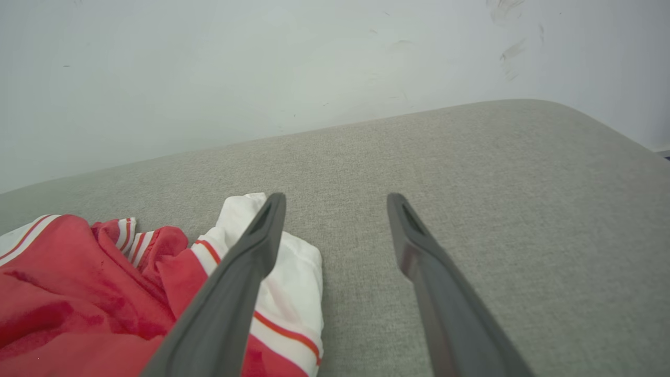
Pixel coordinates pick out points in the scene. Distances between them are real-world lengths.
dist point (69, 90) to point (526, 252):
31.1 inches.
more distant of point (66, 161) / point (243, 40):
Point (66, 161).
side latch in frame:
No.
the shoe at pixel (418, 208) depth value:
Not visible.
